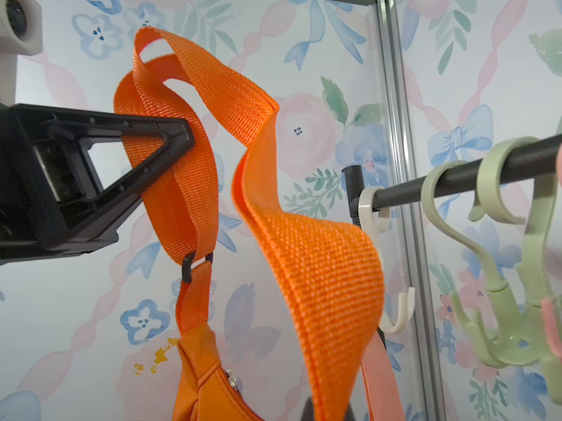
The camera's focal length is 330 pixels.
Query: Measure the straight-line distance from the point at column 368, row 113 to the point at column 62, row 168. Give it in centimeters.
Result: 54.1
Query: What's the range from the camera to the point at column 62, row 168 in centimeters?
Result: 19.0
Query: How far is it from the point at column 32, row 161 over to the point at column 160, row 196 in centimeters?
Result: 5.7
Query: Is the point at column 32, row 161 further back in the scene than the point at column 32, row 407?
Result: Nope.
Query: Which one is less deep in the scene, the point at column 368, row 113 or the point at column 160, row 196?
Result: point at column 160, row 196
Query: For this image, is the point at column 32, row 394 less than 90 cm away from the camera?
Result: Yep.
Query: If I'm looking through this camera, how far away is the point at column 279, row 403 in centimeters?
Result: 55.4
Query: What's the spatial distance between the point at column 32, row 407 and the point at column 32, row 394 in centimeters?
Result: 1.6
